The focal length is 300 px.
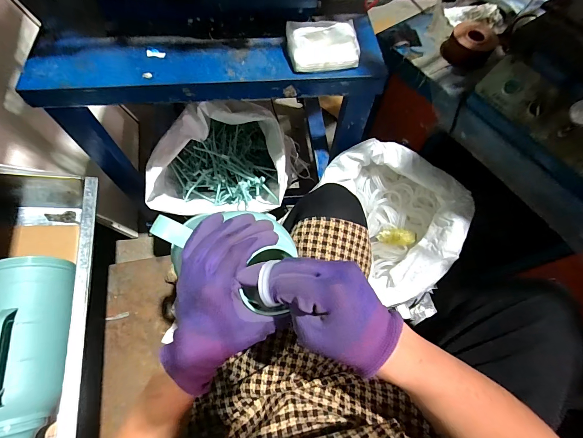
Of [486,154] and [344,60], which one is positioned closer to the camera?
[344,60]

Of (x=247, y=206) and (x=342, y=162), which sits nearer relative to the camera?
(x=342, y=162)

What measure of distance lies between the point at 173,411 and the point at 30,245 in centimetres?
77.3

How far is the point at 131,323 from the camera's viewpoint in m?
0.863

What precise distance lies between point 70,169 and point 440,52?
105.4 centimetres

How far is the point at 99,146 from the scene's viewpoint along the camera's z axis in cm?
66.9

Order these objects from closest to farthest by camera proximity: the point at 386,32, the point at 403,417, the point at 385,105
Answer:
the point at 403,417
the point at 386,32
the point at 385,105

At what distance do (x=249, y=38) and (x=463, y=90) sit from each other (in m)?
0.452

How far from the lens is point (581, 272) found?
0.599 metres

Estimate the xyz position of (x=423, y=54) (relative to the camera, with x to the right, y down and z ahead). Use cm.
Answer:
(30.6, -38.0, 69.2)

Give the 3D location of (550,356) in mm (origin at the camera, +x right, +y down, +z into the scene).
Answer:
(360, 190, 416)

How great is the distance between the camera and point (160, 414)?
0.279m

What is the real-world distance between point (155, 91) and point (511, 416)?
0.671m

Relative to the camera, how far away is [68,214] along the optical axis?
2.758 ft

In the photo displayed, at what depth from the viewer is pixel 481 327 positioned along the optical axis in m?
0.478

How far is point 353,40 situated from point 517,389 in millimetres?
615

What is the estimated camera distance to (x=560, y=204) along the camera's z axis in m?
0.579

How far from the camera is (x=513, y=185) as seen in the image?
646mm

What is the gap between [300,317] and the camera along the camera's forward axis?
254 mm

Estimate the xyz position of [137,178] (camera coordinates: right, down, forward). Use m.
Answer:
(-0.402, -0.105, 0.781)

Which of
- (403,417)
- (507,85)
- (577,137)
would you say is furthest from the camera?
(507,85)

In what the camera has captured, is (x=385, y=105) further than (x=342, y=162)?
Yes

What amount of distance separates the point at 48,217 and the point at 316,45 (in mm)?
820
